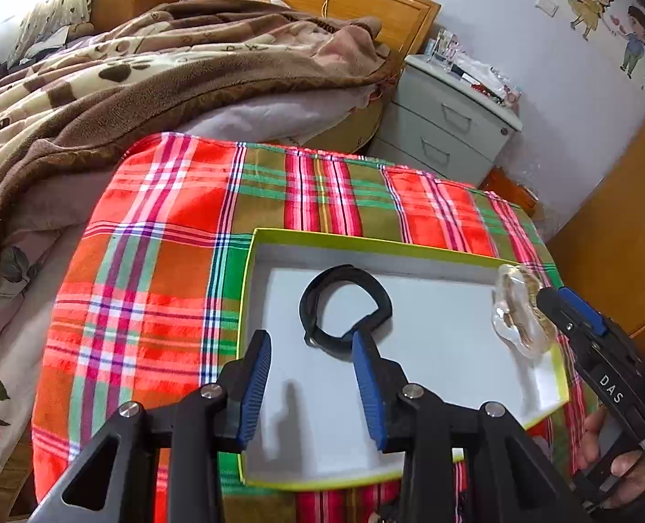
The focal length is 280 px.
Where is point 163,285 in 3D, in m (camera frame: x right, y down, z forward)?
(-0.105, 0.015, 0.165)

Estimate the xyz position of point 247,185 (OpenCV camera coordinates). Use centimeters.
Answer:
(-6.5, -6.6, 23.2)

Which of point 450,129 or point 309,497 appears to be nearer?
point 309,497

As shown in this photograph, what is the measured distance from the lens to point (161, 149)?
0.229 m

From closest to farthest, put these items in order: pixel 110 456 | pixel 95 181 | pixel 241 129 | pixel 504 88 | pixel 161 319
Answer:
pixel 110 456
pixel 161 319
pixel 95 181
pixel 241 129
pixel 504 88

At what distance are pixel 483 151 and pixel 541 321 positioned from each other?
72.7 centimetres

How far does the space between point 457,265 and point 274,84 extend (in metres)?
0.402

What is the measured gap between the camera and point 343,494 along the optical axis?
0.121m

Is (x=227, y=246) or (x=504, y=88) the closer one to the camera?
(x=227, y=246)

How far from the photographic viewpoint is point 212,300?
171mm

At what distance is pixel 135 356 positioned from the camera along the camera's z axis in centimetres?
13.4

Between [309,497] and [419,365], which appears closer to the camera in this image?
[309,497]

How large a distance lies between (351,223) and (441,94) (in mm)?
703

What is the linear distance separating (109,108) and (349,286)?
37.7 cm

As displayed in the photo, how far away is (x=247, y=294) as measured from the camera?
156 millimetres

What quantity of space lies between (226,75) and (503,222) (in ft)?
1.590

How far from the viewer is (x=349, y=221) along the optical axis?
241mm

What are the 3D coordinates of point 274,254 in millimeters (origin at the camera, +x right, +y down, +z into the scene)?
(-33, -5, 192)

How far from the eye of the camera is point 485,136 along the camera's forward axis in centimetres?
68.1

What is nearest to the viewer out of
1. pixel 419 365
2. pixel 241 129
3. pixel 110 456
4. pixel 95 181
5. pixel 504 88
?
pixel 110 456

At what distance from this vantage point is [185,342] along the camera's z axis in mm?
151

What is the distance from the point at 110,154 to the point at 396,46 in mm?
1119

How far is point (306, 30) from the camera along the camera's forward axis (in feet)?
2.308
